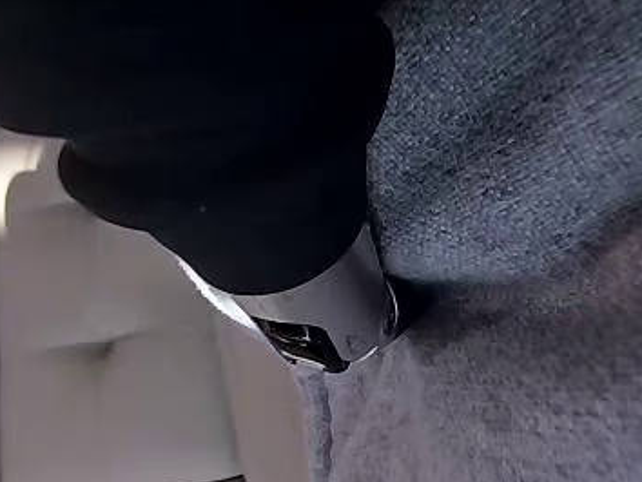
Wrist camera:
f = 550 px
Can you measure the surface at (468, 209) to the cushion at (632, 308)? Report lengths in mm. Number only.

25

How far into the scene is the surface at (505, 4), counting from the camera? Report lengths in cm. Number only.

6.2

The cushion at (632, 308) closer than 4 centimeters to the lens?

Nope.

